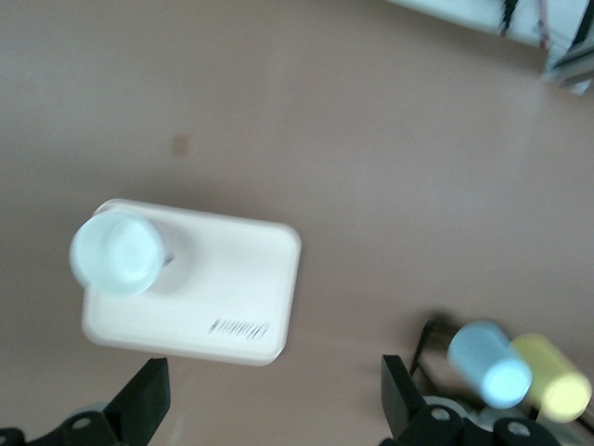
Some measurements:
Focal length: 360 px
what is distance of the pale cup at column 119, row 253 to the camera
I need it in centimeters. Round it. Format: JSON
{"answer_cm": 53}
From this vantage point, how far off is point column 34, row 282? I need it in centimeters. Round it. Format: JSON
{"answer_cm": 55}
how far away is point column 48, row 207 from the camera in this shot
I need it in centimeters. Round it. Format: JSON
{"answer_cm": 53}
Guess how far point column 569, row 369 is from the lens. I need it in centimeters. Round it. Format: JSON
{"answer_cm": 45}
I want to know how far point column 292, row 28 is from the camera. I need it in centimeters. Round it. Format: JSON
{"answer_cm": 51}
Quick one: depth of point column 53, row 238? I need it in centimeters. Round it. Format: JSON
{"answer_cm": 54}
